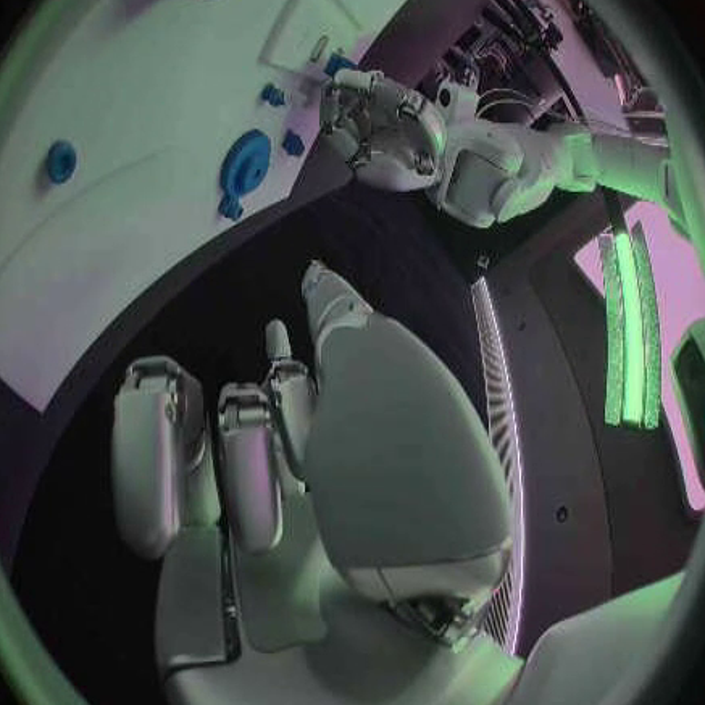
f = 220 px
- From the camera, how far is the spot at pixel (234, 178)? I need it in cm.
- 16.6 cm.
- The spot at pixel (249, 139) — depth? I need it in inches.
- Maybe 5.9 in.
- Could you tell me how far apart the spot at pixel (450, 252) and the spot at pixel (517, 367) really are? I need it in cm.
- It's about 145.3 cm.
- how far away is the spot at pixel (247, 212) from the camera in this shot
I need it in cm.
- Maybe 25.8 cm.
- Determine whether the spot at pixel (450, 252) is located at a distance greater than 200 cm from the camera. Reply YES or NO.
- YES
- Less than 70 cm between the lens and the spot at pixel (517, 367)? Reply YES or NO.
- NO
